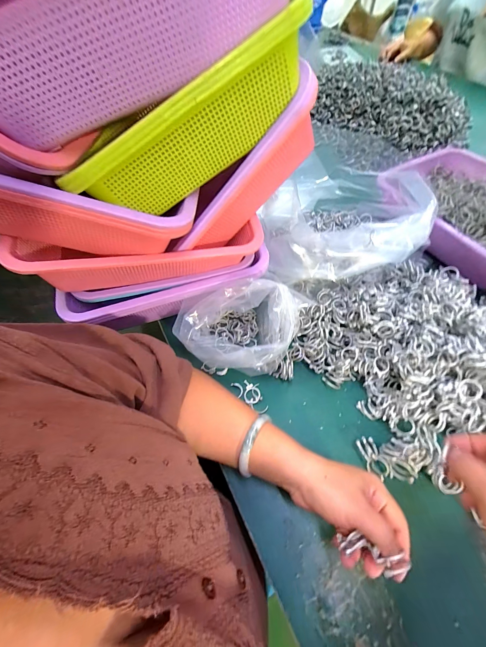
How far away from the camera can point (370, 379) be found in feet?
1.17

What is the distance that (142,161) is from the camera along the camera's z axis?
24.0 centimetres

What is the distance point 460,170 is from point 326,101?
0.45m

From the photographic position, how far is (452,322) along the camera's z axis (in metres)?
0.33

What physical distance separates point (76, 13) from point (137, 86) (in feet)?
0.16

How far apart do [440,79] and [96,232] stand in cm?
116.0

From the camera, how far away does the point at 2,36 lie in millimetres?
159

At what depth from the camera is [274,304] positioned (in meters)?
0.34

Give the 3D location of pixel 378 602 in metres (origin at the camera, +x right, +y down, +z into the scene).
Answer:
(0.134, 0.275, 0.261)

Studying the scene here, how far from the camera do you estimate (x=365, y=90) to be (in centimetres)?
70.5

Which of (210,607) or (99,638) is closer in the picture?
(99,638)

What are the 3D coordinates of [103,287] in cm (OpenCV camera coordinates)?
(-18.7, -4.9, 35.5)

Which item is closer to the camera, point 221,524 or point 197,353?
point 221,524

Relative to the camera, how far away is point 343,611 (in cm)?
25.7

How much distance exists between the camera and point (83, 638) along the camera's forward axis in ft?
0.45

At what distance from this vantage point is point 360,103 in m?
0.71

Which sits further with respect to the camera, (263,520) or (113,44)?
(263,520)

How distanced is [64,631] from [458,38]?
62.17 inches

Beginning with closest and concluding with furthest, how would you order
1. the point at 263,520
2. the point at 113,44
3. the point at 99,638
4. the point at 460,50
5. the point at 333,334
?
the point at 99,638, the point at 113,44, the point at 263,520, the point at 333,334, the point at 460,50

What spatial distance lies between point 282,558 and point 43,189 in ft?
1.39

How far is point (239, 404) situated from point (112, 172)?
26.7 centimetres

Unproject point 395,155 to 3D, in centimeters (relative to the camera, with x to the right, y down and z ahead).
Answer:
(37.8, -41.8, 65.7)

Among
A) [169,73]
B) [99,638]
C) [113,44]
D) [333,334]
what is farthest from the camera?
[333,334]
